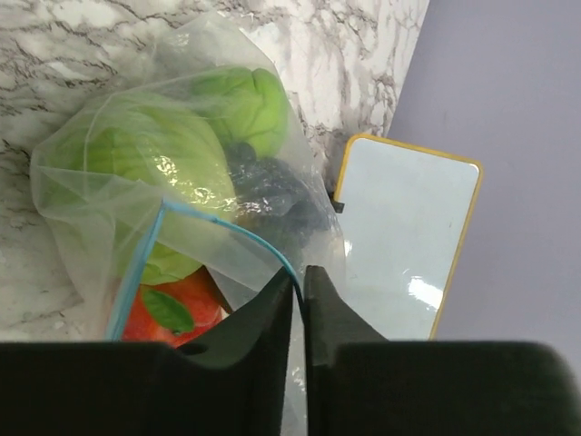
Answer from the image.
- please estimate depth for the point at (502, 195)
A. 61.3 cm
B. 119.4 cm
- A
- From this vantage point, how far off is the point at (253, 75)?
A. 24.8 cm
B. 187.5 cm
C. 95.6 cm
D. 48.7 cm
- A
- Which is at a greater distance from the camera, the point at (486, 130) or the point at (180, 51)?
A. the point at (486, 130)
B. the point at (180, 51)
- A
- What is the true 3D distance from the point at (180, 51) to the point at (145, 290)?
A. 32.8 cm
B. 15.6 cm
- B
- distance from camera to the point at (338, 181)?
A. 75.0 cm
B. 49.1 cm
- B
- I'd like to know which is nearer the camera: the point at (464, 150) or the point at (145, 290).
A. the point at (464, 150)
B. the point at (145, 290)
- B
